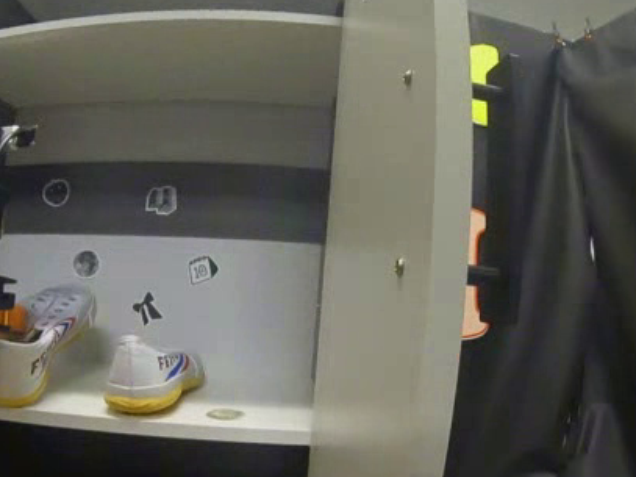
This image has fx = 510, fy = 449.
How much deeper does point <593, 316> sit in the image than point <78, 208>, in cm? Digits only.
32.2
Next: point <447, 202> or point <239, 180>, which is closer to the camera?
point <447, 202>
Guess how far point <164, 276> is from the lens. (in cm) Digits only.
68.0
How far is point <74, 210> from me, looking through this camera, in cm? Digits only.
67.9
